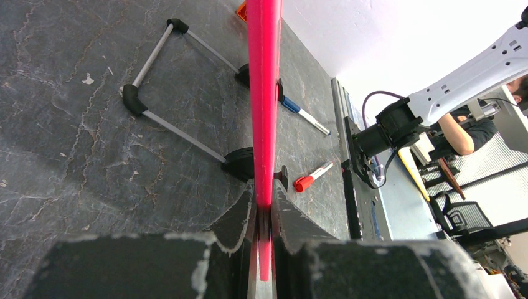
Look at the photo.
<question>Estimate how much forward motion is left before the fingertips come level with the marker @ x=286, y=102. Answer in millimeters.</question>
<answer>The marker @ x=286, y=102 lies ahead of the gripper tips, along the gripper axis, by 253 millimeters.</answer>
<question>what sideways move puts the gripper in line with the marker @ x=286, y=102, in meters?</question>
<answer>Lining my fingers up with the marker @ x=286, y=102 takes a sideways move of 0.032 meters right.</answer>
